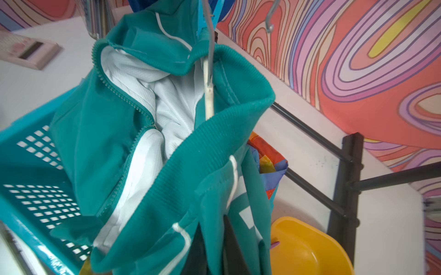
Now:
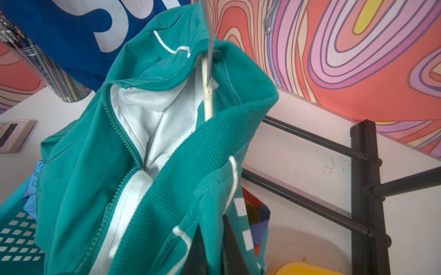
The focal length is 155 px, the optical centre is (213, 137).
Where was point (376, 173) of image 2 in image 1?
[357, 174]
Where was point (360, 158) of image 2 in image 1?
[347, 159]
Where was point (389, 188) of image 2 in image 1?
[367, 183]
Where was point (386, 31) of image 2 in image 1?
[393, 61]
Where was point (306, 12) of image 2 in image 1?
[335, 26]
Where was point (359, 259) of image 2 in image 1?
[333, 233]
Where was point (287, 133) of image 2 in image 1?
[293, 127]
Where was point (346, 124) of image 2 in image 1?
[340, 133]
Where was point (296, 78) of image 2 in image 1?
[308, 83]
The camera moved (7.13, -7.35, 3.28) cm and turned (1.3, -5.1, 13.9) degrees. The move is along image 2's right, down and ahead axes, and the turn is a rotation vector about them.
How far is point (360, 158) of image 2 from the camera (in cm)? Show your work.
Match in image 1: (347, 159)
Lens distortion: small
With the camera's turn undone = (347, 159) rotated by (-1.3, 5.1, -13.9) degrees = (375, 127)
Parallax in y = 127 − 158 = -31 px
Pixels from centre = 127 − 137 = -10 px
Depth = (focal length × move down − pixels from centre × move ahead) / parallax = (155 × (-7.35) − (-10) × 3.28) / (-31) = (-1139.25 − (-32.8)) / (-31) = -1106.45 / (-31) = 35.7 cm
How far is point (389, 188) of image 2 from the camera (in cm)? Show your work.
Match in image 1: (367, 183)
Lens distortion: small
With the camera's turn undone = (367, 183) rotated by (-1.3, 5.1, -13.9) degrees = (406, 147)
Parallax in y = 147 − 188 = -41 px
Pixels from centre = 147 − 137 = 10 px
Depth = (focal length × move down − pixels from centre × move ahead) / parallax = (155 × (-7.35) − 10 × 3.28) / (-41) = (-1139.25 − 32.8) / (-41) = -1172.05 / (-41) = 28.6 cm
